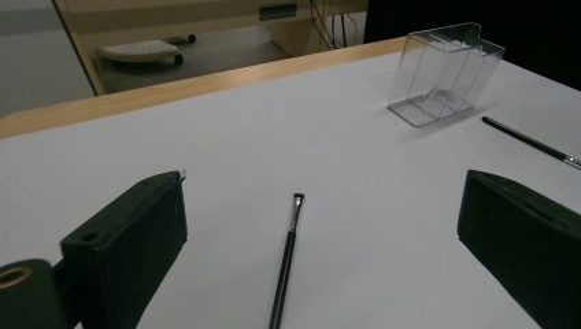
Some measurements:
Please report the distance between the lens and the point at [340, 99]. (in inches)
16.9
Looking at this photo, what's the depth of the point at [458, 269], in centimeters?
24.0
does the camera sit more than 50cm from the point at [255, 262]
nope
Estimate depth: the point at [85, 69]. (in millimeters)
1222
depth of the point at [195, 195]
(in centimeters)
28.4
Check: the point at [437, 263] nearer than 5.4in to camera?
nope
